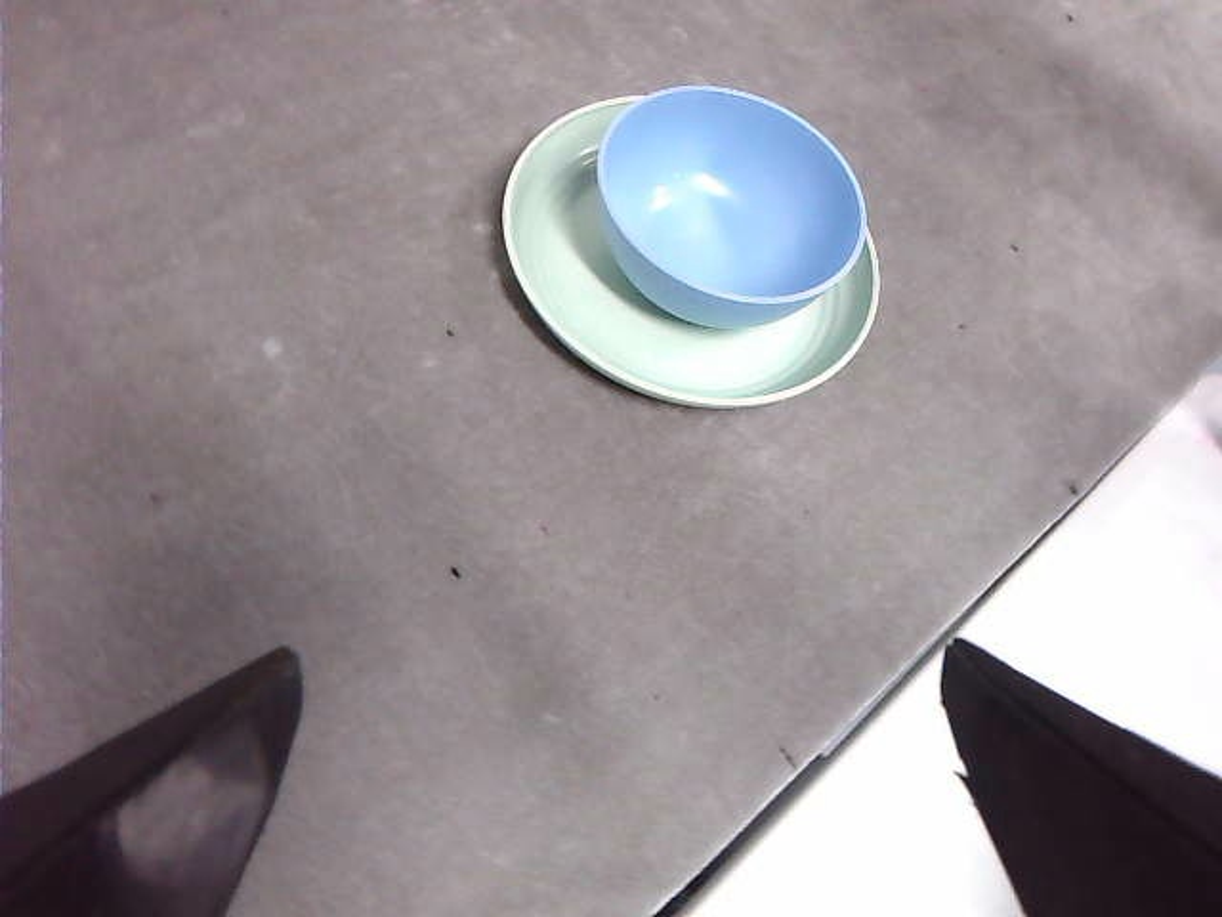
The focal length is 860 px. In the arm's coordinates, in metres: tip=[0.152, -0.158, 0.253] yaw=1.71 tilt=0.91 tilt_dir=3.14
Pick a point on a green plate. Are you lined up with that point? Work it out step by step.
Green plate: pixel (676, 362)
Where the gripper would land if lowered straight down: (518, 863)
Gap right in the picture ≈ 0.064 m
Gap up in the picture ≈ 0.227 m
Picture right, in the arm's axes = (cos(yaw), sin(yaw)) = (cos(1.71), sin(1.71)) = (-0.139, 0.990)
Picture up, in the arm's axes = (-sin(yaw), cos(yaw)) = (-0.990, -0.139)
Move = gap right × picture right + gap up × picture up = 0.064 × (-0.139, 0.990) + 0.227 × (-0.990, -0.139) = (-0.234, 0.032) m
Goal = tip + move = (0.152, -0.158) + (-0.234, 0.032) = (-0.082, -0.126) m
Distance to move = √((-0.234)² + 0.032²) = 0.236 m
Lined up (within 0.02 m)? 0.236 ≥ 0.02, so no
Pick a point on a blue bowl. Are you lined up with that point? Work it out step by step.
Blue bowl: pixel (732, 201)
Where the gripper would land if lowered straight down: (518, 863)
Gap right in the picture ≈ 0.096 m
Gap up in the picture ≈ 0.331 m
Picture right, in the arm's axes = (cos(yaw), sin(yaw)) = (cos(1.71), sin(1.71)) = (-0.139, 0.990)
Picture up, in the arm's axes = (-sin(yaw), cos(yaw)) = (-0.990, -0.139)
Move = gap right × picture right + gap up × picture up = 0.096 × (-0.139, 0.990) + 0.331 × (-0.990, -0.139) = (-0.341, 0.049) m
Goal = tip + move = (0.152, -0.158) + (-0.341, 0.049) = (-0.189, -0.109) m
Distance to move = √((-0.341)² + 0.049²) = 0.345 m
Lined up (within 0.02 m)? 0.345 ≥ 0.02, so no
